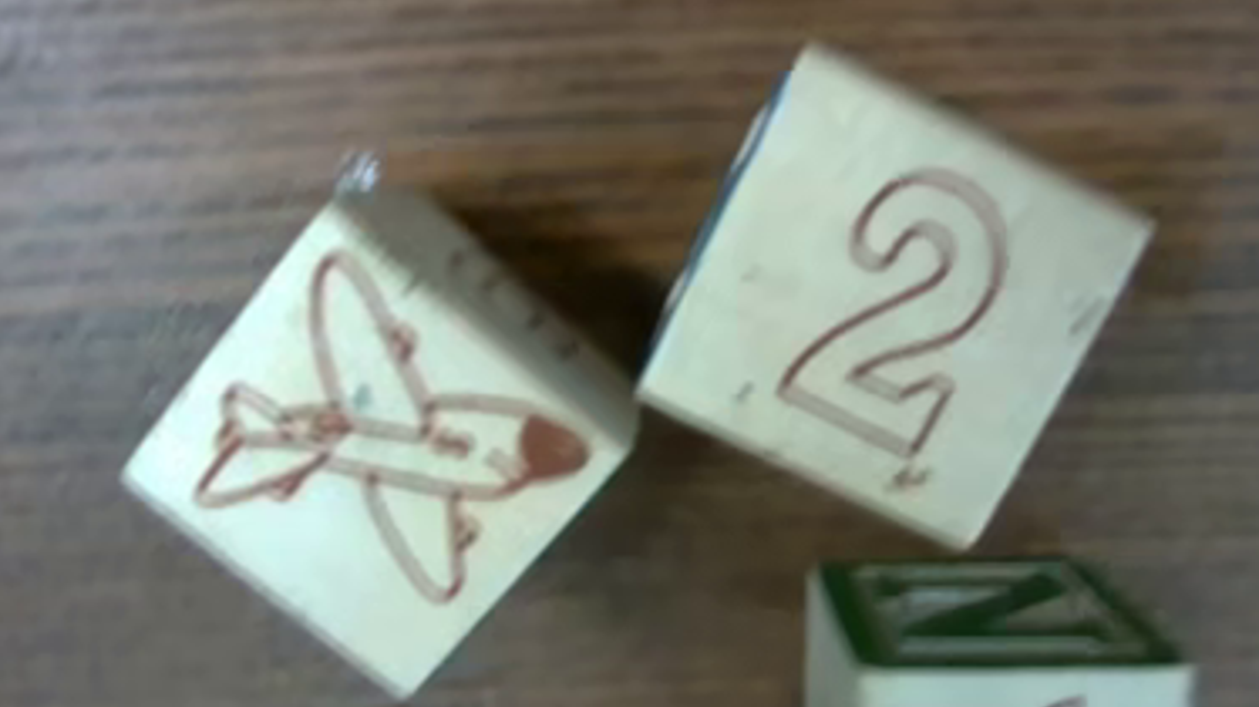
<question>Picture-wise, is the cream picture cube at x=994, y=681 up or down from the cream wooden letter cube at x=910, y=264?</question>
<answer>Down.</answer>
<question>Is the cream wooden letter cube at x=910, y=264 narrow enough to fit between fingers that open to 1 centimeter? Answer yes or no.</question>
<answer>No.</answer>
